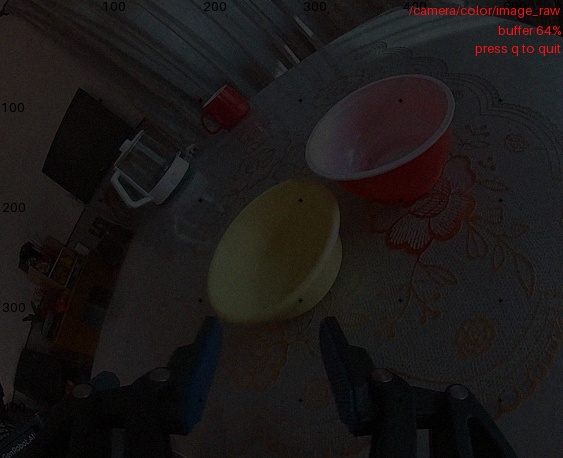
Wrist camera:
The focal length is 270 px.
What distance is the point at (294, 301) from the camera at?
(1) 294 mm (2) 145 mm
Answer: (2) 145 mm
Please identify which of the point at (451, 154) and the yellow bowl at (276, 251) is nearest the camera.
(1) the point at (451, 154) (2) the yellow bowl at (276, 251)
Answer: (1) the point at (451, 154)
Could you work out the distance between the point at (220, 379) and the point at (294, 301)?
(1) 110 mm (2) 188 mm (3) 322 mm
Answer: (1) 110 mm
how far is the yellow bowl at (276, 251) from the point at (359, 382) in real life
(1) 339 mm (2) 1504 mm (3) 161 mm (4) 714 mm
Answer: (3) 161 mm
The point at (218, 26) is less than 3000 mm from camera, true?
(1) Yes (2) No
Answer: (1) Yes
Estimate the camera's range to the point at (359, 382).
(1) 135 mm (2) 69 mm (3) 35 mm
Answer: (2) 69 mm
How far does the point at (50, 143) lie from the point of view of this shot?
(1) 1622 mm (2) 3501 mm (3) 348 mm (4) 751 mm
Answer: (1) 1622 mm
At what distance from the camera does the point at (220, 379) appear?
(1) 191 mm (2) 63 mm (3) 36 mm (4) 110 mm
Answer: (1) 191 mm
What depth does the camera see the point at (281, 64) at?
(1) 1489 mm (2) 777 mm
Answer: (1) 1489 mm
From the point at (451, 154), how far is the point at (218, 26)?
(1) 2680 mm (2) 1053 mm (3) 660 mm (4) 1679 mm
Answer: (4) 1679 mm
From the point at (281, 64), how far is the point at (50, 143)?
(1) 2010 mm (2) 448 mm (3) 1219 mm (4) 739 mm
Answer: (1) 2010 mm
